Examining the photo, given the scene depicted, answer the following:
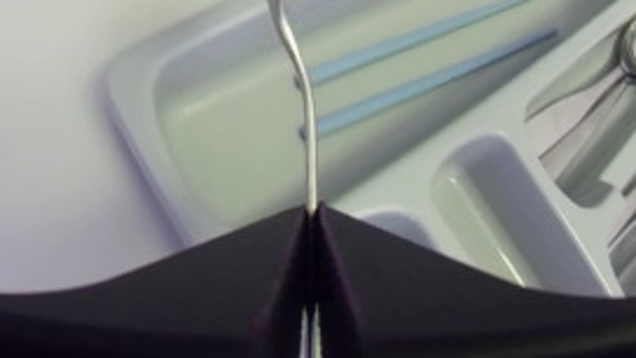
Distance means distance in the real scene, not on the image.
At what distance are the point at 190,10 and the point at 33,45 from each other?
7.2 cm

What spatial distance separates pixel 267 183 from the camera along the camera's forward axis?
211mm

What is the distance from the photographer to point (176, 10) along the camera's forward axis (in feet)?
0.731

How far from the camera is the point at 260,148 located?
214mm

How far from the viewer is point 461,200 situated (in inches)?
8.62

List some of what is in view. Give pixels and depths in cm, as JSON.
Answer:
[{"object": "grey tray", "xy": [223, 129], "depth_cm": 21.2}]

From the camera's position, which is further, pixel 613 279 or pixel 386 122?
pixel 386 122

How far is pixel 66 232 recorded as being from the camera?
18.3 centimetres

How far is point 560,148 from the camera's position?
0.844ft

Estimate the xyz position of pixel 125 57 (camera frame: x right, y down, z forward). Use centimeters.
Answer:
(-6.8, -4.1, 17.5)

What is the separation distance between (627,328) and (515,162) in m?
0.165

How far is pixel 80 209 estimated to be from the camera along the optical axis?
0.187 m

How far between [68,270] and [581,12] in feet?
1.055

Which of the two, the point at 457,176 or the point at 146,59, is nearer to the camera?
the point at 146,59

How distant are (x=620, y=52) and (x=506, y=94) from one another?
0.158 m

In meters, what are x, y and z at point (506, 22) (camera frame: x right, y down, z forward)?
(0.108, -0.086, 0.279)

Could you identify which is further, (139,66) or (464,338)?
(139,66)

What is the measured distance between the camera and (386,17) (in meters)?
0.249
